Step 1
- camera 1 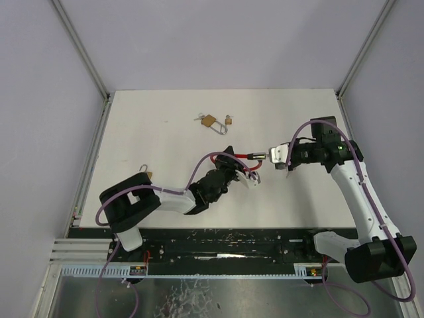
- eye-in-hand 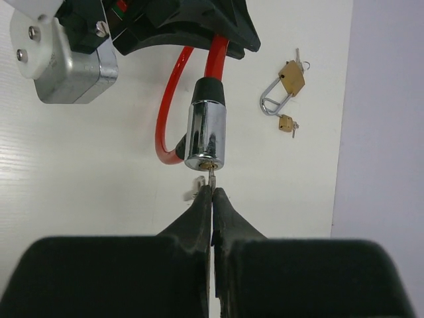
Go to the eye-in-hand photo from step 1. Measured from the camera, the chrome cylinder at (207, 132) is 152 mm away.
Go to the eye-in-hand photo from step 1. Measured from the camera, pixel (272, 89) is 487 mm away.
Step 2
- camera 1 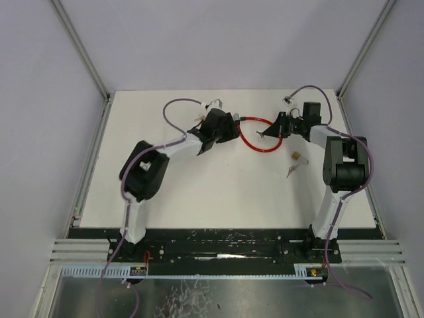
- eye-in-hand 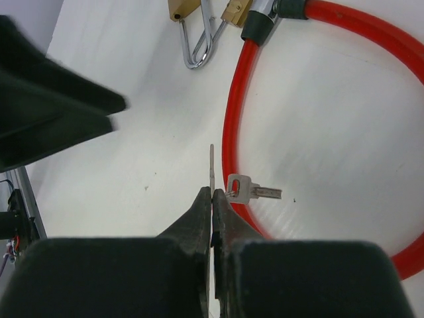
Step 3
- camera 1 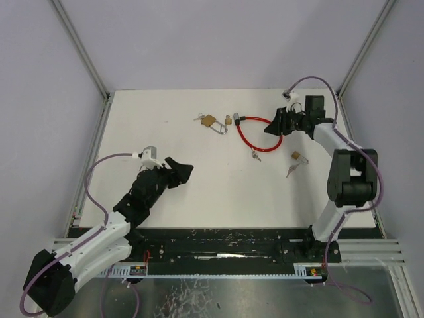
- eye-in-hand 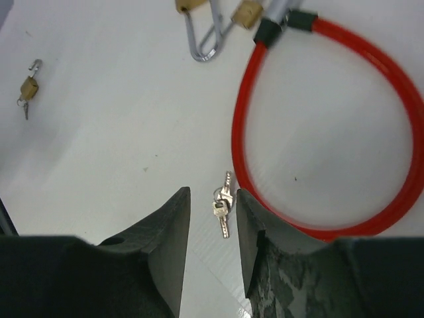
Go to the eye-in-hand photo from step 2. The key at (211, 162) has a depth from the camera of 256 mm.
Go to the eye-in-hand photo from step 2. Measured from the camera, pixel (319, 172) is 190 mm away.
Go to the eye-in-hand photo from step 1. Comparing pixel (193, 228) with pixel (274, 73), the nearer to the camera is pixel (193, 228).
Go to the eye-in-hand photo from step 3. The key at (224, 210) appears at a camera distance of 273 mm.
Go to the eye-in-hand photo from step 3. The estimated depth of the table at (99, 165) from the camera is 376 mm.
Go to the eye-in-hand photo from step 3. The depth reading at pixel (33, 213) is 445 mm.
